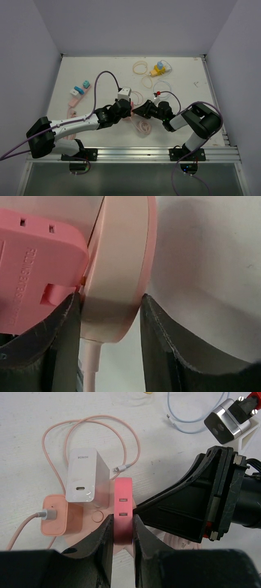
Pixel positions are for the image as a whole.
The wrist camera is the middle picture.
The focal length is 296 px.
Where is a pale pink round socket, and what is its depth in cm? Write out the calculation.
Position in the image: (121, 251)
Endpoints: (91, 257), (151, 267)
Size in the image = √((151 − 91)² + (267 − 257)²) = 61 px
Physical size ≈ 2.8 cm
Depth = focal length × physical size ÷ size in the image = 296 × 2.8 ÷ 61 = 13.6 cm
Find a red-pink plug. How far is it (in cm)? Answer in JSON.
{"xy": [21, 270], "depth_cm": 13.3}
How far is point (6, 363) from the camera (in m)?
0.07
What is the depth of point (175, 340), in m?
0.09
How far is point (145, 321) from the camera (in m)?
0.13
